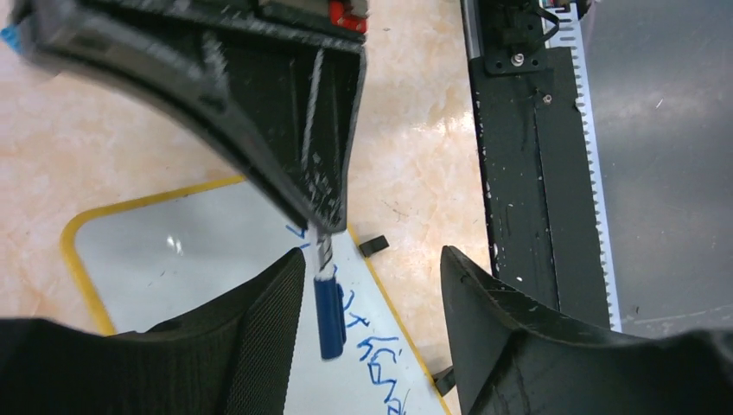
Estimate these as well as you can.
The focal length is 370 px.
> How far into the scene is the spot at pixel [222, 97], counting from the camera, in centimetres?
That's 11.6 cm.
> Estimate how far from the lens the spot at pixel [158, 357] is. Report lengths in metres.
Its depth is about 0.053 m.
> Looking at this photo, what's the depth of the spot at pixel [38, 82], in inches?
About 14.6 in from the camera.
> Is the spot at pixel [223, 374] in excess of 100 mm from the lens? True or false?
false
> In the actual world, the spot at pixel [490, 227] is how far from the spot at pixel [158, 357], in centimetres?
~37.8 cm
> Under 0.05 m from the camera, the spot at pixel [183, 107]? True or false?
false
